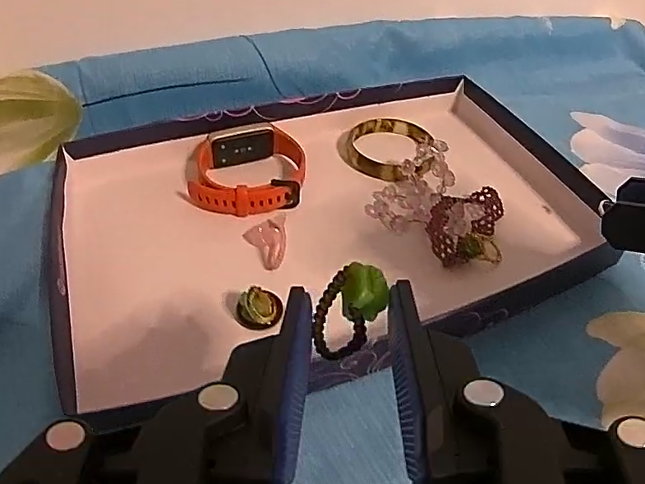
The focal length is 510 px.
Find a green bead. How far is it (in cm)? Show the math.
Location: (363, 283)
Edge pixels: (362, 318), (368, 264)
Size in pixels = √((368 - 362)² + (318 - 264)²) = 54 px
Actual size ≈ 1.4 cm
Distance from the camera = focal length · actual size / size in pixels = 510 · 1.4 / 54 = 13.2 cm
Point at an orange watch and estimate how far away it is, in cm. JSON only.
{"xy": [244, 145], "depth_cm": 31.3}
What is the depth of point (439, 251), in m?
0.266
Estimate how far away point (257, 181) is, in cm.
30.7
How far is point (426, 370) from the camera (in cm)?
8.5
